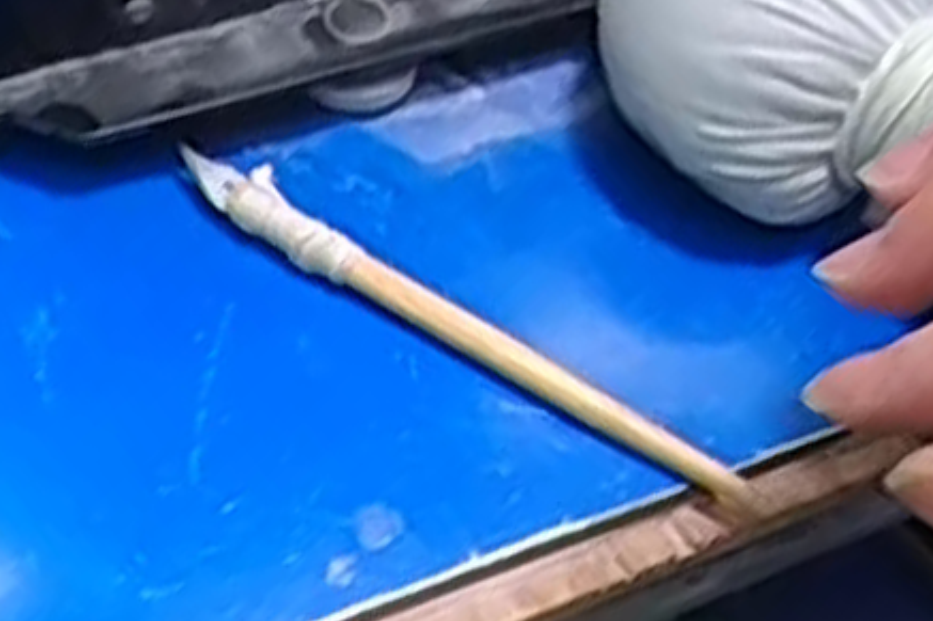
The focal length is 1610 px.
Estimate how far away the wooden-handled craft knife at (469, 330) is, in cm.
28.0
